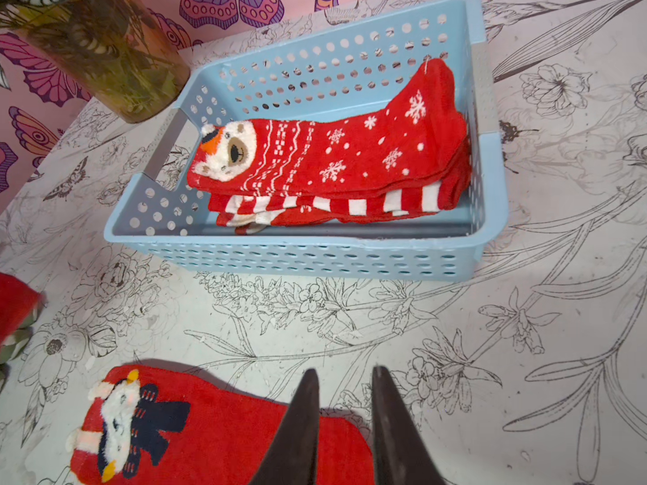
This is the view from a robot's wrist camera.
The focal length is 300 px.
[request] Would the tool's pointing direction hit within 5 cm of the blue basket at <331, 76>?
[reply] no
[request] In gripper-forward terms, how far away is the blue basket from the tips, in cm?
[reply] 28.5 cm
[request] side-to-side offset of the snowflake sock at <358, 157> from fingertips
Give it in cm.
[reply] right by 0.9 cm
